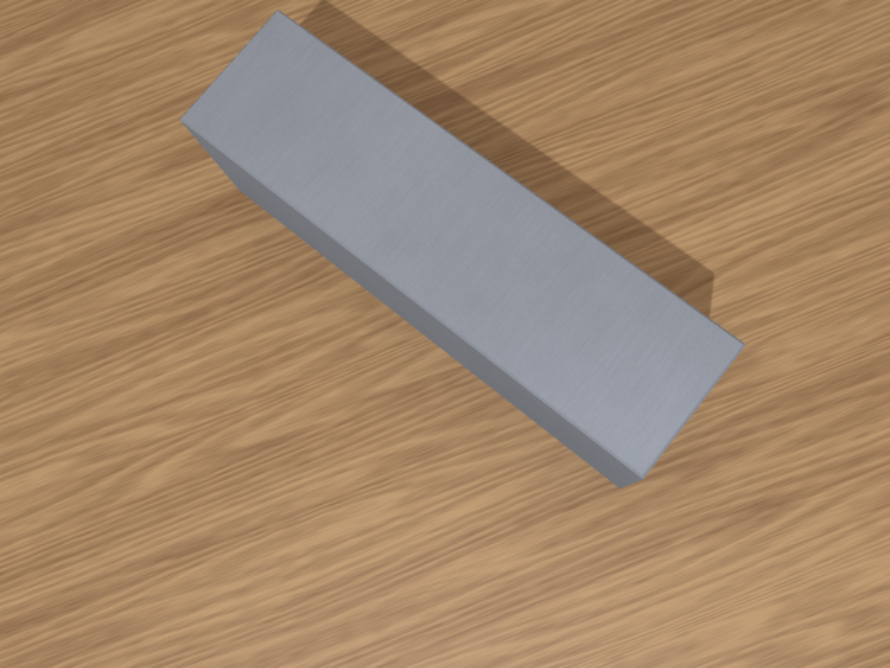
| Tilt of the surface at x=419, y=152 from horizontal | 0 degrees |
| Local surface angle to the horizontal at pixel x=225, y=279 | 0 degrees |
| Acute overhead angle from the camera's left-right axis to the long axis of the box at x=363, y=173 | 39 degrees |
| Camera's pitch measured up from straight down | 14 degrees |
